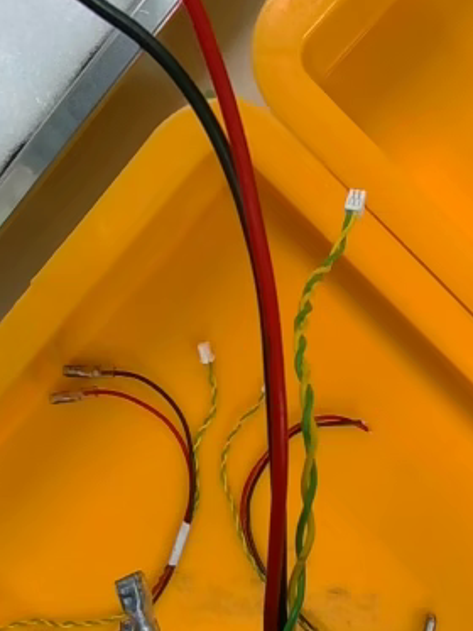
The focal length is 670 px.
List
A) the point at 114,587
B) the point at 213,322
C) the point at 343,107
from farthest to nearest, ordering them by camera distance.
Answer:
the point at 114,587 > the point at 213,322 > the point at 343,107

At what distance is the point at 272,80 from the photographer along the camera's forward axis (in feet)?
0.678

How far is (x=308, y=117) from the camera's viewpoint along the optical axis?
20.8 centimetres

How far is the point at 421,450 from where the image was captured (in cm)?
28.5

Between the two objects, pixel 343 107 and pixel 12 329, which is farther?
pixel 343 107

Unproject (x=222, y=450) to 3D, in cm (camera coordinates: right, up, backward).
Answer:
(-0.6, -6.1, -29.6)

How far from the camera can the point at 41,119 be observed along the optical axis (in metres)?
0.274

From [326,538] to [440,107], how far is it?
19.0cm

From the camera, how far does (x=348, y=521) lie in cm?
29.4

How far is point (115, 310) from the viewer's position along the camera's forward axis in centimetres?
29.1

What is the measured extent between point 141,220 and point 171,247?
6.7 centimetres

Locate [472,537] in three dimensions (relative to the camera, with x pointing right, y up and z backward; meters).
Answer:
(0.107, -0.100, -0.289)

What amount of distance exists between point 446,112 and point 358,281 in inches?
2.90

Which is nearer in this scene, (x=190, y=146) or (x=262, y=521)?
(x=190, y=146)

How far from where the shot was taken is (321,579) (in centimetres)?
30.1

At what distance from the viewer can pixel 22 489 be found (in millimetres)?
311

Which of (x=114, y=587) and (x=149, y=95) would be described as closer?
(x=149, y=95)

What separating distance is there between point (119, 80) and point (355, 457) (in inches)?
7.01

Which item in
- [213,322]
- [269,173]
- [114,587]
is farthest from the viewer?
[114,587]

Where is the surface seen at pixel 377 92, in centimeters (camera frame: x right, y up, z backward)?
(5.5, 8.6, -26.5)

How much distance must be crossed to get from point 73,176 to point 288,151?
4.51 inches

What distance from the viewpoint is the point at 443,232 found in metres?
0.209

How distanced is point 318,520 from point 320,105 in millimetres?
181
